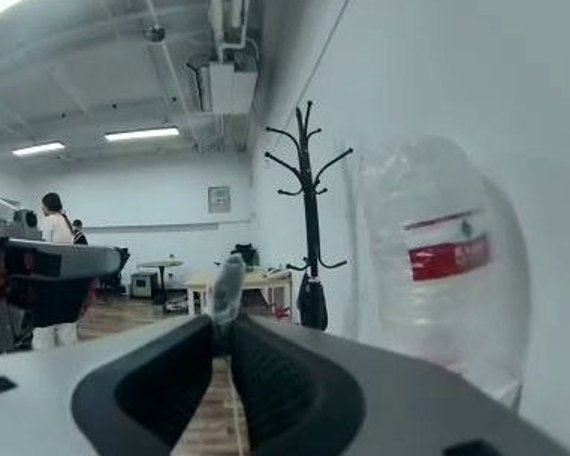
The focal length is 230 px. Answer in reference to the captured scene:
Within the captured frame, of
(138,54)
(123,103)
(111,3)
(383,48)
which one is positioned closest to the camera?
(383,48)

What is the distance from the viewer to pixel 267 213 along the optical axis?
3.37 metres

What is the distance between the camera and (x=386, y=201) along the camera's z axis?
45.0 centimetres

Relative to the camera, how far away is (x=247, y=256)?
447.5 centimetres

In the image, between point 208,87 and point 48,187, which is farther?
point 48,187

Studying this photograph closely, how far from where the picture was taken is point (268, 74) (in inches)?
95.01

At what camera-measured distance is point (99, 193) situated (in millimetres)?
3685

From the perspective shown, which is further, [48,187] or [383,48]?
[48,187]

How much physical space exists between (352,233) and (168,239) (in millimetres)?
4109

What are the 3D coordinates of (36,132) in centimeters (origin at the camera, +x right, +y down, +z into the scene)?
(-463.2, -178.5, 235.5)

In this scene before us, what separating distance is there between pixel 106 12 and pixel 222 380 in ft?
11.61

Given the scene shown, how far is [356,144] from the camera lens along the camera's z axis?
3.256ft

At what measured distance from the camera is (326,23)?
973 mm

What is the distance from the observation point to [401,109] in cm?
69.3

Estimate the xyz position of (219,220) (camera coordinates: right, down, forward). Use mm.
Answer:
(-1354, -144, 4545)

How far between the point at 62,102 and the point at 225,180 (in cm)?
347.7

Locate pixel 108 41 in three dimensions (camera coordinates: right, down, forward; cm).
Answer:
(-179.1, -205.8, 143.6)

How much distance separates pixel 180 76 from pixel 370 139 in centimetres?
284.9

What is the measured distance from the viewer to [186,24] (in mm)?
1670

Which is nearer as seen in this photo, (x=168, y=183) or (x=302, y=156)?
(x=302, y=156)

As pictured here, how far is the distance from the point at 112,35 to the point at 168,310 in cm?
390.7

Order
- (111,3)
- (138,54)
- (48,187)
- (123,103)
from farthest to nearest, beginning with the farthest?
(48,187)
(123,103)
(138,54)
(111,3)

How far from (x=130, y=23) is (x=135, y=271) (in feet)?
14.02
